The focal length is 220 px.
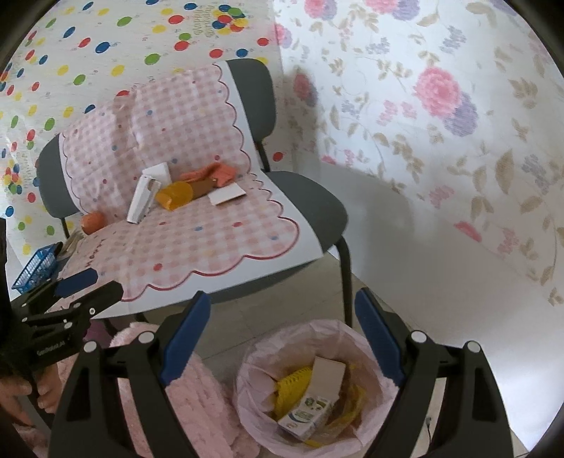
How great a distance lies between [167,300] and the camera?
0.261m

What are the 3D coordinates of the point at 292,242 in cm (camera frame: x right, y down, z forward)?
(1.6, 0.7, 30.4)

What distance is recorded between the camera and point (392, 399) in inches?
9.61

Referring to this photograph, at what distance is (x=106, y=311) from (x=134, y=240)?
6.24 inches

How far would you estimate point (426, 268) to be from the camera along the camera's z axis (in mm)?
484

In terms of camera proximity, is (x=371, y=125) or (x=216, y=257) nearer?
(x=216, y=257)

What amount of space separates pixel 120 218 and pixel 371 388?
75.9cm

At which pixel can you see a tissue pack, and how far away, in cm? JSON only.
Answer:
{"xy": [306, 419], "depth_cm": 32.7}

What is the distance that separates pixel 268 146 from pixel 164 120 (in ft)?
1.538

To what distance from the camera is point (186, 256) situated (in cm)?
30.7

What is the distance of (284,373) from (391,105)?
2.186 ft

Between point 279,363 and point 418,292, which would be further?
point 418,292

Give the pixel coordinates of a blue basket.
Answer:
(35, 267)

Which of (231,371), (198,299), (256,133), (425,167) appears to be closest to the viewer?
(198,299)

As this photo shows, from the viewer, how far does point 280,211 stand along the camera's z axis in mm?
368

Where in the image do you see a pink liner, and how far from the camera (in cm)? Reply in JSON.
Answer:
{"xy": [338, 335], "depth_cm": 37.6}

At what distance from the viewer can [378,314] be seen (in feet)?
0.280

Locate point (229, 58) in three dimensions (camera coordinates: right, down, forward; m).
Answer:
(-0.186, -0.646, 0.568)

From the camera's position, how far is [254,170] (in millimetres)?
583

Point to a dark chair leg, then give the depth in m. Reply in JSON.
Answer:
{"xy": [345, 275], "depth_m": 0.370}

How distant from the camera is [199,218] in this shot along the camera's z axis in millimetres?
399
